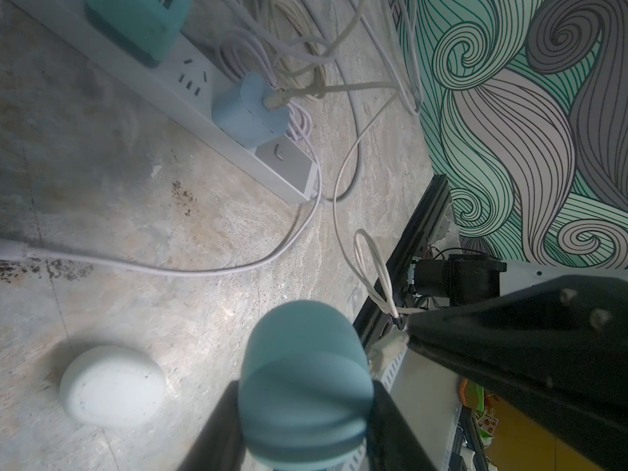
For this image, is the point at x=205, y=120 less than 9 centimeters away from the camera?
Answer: no
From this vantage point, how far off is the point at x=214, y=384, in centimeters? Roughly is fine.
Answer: 23 centimeters.
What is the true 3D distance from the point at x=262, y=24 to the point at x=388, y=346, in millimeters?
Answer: It comes to 318 millimeters.
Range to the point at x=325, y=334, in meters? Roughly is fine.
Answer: Close to 0.08 meters.
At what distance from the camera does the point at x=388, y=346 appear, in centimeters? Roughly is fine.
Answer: About 11 centimeters from the camera.
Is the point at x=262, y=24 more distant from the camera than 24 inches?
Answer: no
